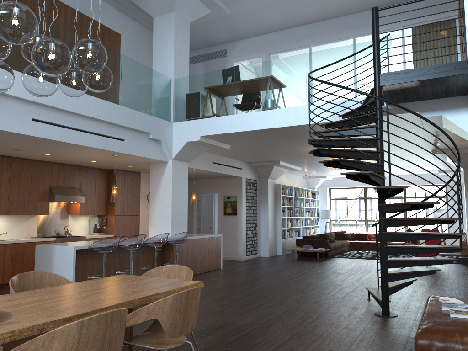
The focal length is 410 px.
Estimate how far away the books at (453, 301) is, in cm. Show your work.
Edges: (439, 300), (464, 302)
True span ≈ 25.4 cm
Span in pixels = √((464 - 439)² + (302 - 300)²) = 25 px
Distance = focal length · true span / span in pixels = 410 · 25.4 / 25 = 416.6 cm
